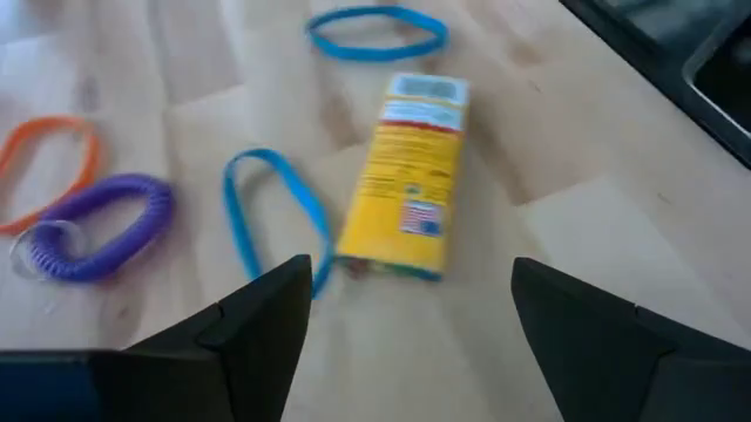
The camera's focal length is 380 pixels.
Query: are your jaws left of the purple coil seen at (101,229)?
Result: nope
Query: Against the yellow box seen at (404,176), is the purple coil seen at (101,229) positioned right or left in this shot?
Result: left
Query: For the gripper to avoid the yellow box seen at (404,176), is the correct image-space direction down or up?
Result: down
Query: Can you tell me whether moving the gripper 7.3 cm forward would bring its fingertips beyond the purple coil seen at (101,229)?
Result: yep
